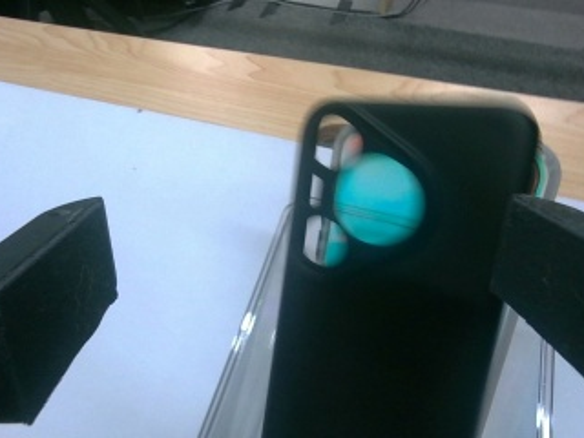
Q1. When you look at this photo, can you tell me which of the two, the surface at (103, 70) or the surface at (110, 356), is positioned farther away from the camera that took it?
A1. The surface at (103, 70).

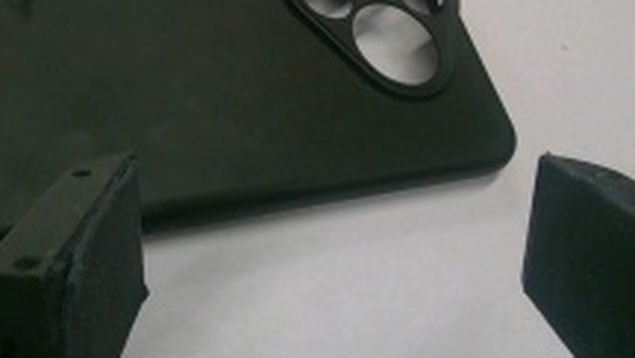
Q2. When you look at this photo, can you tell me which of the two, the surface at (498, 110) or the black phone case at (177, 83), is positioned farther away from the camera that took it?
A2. The surface at (498, 110).

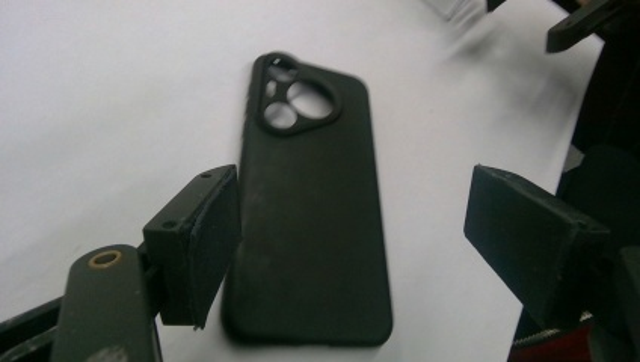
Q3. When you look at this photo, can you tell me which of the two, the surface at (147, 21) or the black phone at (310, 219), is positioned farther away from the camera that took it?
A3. The surface at (147, 21).

